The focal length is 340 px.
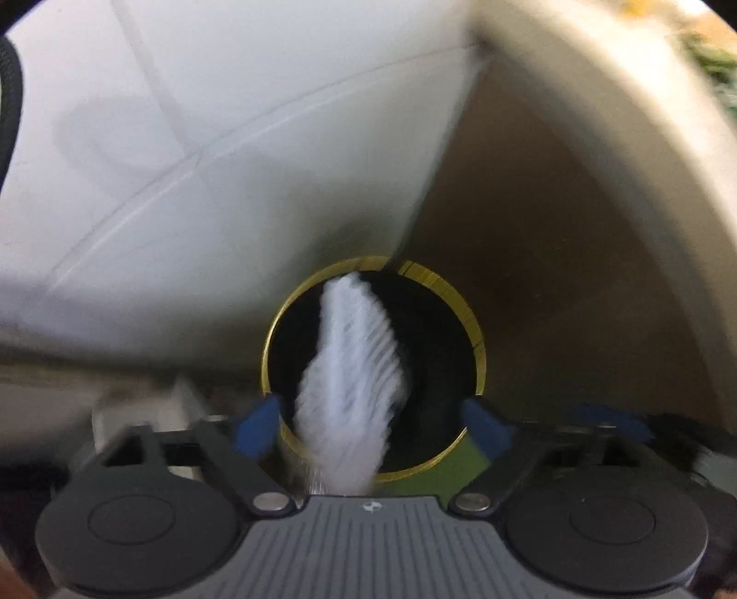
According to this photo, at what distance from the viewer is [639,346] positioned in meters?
0.240

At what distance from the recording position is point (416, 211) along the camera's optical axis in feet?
1.437

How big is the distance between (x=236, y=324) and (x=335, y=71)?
298 mm

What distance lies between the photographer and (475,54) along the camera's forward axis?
0.194m

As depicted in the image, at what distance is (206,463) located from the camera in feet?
0.246

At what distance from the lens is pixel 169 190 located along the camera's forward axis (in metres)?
0.154

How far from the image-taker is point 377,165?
0.894 feet

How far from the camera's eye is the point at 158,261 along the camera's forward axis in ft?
0.639

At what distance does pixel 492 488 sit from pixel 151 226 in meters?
0.205

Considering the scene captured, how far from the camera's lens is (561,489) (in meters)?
0.058

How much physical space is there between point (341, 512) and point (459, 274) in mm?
459

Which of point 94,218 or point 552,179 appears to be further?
point 552,179

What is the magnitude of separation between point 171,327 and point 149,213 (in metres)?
0.153

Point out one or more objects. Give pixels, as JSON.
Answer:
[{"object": "gold-rimmed black bin", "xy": [479, 350]}]

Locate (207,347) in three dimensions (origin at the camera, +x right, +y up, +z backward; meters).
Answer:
(-0.195, -0.035, -0.373)

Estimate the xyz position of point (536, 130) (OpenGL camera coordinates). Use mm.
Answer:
(127, 144, -213)

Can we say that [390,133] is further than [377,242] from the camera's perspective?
No
